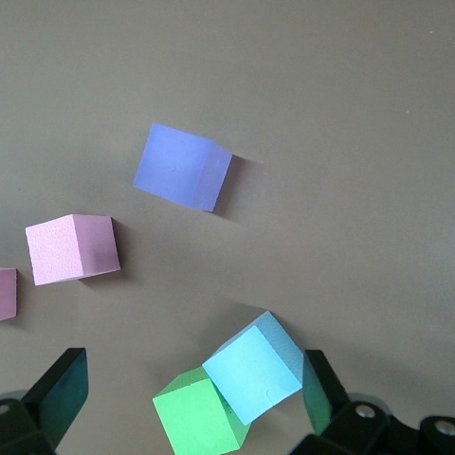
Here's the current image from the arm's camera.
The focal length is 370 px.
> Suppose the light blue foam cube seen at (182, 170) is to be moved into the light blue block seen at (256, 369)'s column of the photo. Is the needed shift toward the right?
yes
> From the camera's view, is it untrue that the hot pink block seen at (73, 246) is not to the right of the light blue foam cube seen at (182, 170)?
no
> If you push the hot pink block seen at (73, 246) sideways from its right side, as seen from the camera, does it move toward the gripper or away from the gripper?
away from the gripper
